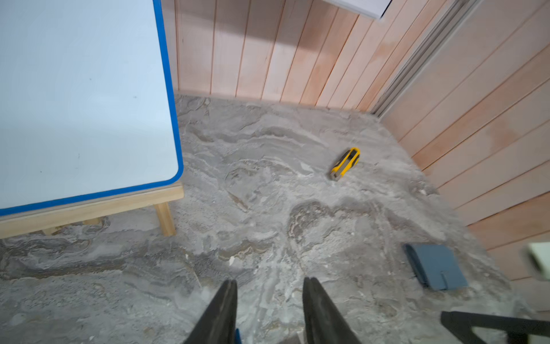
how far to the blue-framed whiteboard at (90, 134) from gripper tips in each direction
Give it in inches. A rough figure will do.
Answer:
left by 6 inches, then up by 2 inches, then forward by 4 inches
